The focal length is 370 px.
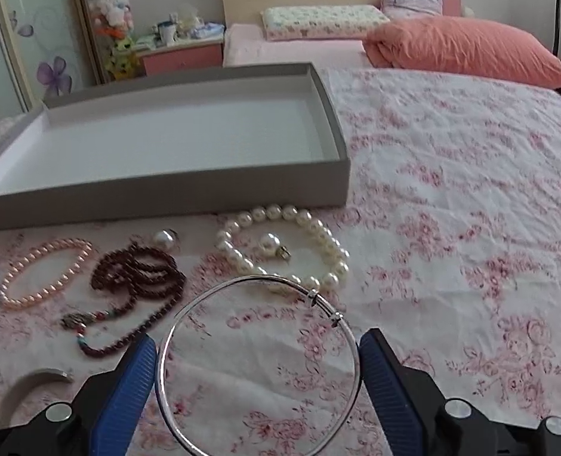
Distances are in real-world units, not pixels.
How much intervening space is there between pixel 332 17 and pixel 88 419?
1987 millimetres

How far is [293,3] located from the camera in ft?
6.201

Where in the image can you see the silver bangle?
(260, 375)

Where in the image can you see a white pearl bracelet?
(290,244)

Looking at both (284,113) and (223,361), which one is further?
(284,113)

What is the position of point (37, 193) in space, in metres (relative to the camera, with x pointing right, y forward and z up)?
(-0.165, 0.213, 0.025)

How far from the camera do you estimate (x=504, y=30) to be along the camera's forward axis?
1037mm

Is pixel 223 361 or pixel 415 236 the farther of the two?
pixel 415 236

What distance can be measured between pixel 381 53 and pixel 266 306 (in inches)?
55.63

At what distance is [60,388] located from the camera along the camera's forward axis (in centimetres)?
14.5

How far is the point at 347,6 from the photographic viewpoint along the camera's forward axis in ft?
6.044

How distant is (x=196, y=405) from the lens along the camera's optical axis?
14.2 centimetres

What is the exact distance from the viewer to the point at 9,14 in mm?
1082

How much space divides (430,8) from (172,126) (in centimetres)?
215.4

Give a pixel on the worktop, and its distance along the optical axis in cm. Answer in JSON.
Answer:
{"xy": [499, 274], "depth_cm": 18.7}

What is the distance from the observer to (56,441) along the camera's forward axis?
0.056m

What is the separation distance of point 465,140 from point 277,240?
217 mm

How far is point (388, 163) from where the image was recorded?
0.275m

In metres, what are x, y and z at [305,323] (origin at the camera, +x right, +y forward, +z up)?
(0.012, 0.173, -0.046)
